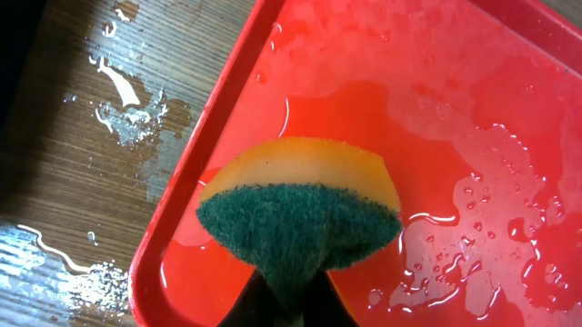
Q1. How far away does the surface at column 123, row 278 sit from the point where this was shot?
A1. 17.8 centimeters

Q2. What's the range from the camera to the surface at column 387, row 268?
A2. 20.5 centimeters

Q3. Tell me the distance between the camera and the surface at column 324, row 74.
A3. 18.8 centimeters

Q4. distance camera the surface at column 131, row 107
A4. 17.2 centimeters

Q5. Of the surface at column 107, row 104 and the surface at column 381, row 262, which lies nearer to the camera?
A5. the surface at column 107, row 104

